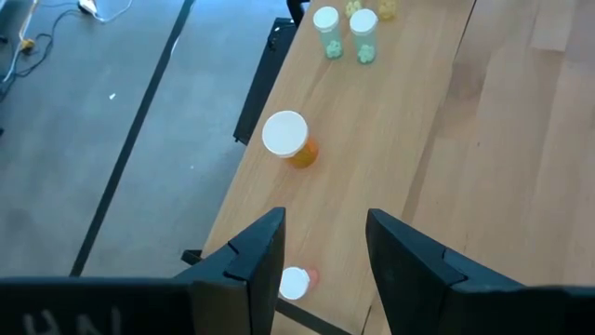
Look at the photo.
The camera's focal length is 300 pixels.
Am I right that point (281, 302) is closer to the camera than point (108, 51), or not? Yes.
Estimate the true distance between point (101, 167) and point (346, 81). Round it. 164 cm.
I need to know if point (65, 51) is closer than 81 cm to the camera. No.
